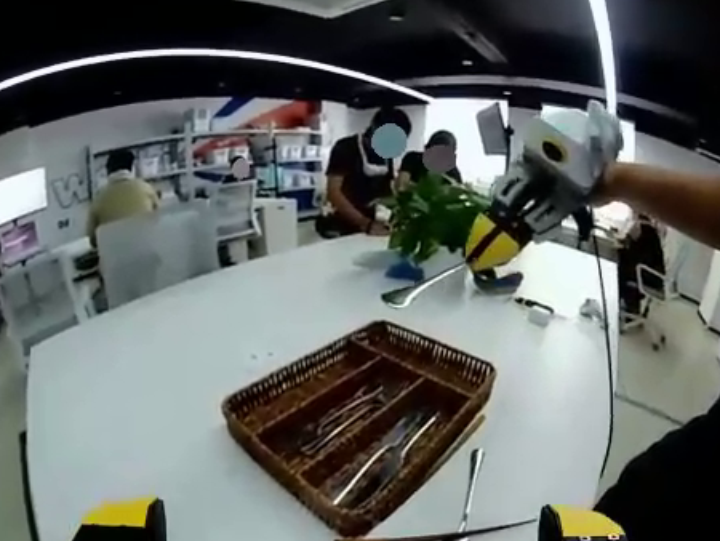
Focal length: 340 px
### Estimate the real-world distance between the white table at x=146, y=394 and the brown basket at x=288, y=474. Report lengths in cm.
Approximately 34.5 centimetres

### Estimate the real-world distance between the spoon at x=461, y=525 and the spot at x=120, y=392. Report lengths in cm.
Approximately 59.2 centimetres

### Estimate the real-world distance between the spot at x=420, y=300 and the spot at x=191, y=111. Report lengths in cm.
Approximately 475.4 centimetres

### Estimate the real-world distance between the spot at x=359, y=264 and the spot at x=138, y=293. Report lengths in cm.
Approximately 80.4 centimetres

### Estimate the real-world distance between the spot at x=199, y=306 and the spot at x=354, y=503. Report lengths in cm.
Approximately 69.3 centimetres

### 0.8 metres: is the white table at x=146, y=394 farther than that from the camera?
No

